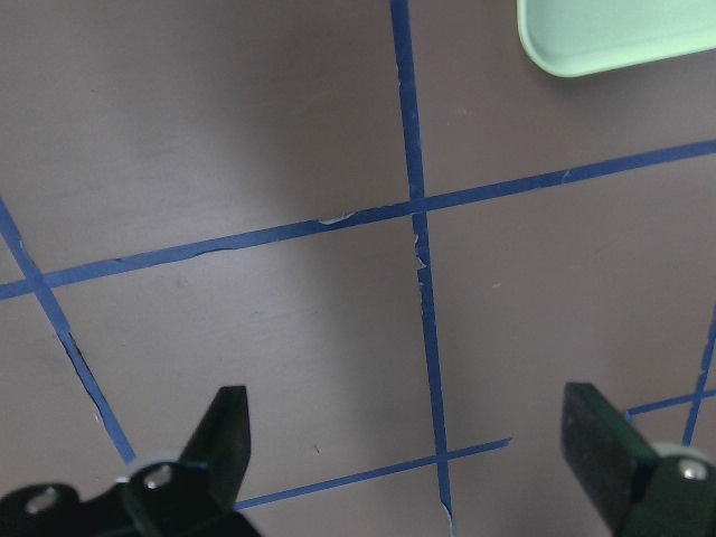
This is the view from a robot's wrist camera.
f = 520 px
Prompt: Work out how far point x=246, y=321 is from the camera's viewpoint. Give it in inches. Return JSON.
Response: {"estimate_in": 13.9}

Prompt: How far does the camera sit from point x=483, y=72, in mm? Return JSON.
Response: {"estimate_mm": 302}

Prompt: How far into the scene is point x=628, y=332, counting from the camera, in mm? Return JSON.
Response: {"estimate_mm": 418}

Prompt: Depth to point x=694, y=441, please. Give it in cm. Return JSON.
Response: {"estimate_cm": 49.9}

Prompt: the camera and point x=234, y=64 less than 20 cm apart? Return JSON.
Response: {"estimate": false}

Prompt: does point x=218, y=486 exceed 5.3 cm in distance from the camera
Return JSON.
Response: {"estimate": true}

